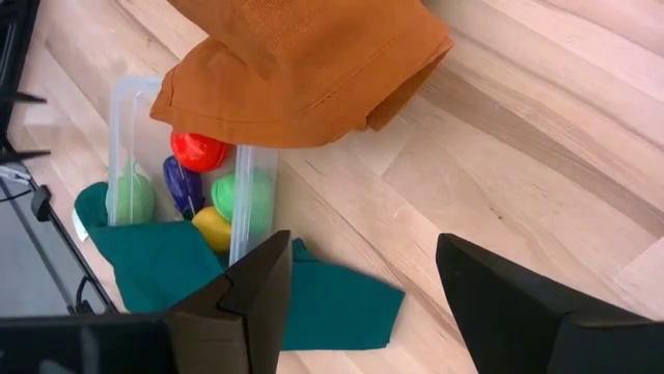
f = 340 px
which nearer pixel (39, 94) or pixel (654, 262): pixel (654, 262)
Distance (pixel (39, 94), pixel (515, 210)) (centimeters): 68
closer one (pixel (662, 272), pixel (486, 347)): pixel (486, 347)
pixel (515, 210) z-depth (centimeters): 23
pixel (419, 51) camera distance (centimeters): 13
